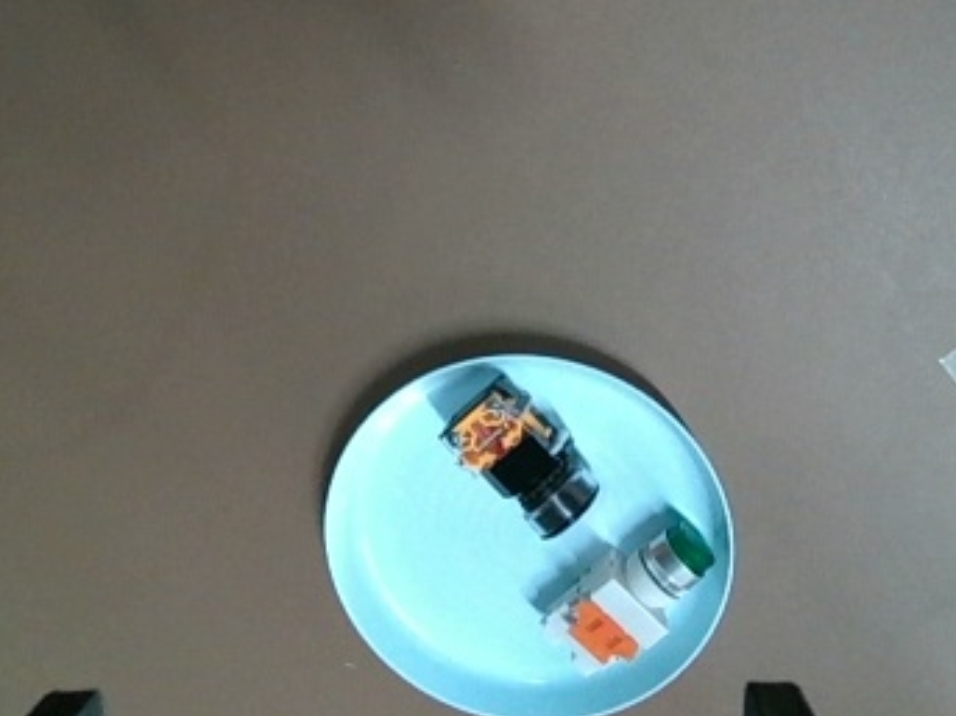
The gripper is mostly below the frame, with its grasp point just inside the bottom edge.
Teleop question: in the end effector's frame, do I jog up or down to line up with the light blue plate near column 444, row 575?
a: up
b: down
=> b
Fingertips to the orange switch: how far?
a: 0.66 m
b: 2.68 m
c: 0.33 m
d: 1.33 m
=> c
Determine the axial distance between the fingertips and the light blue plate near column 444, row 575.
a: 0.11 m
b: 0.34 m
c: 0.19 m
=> b
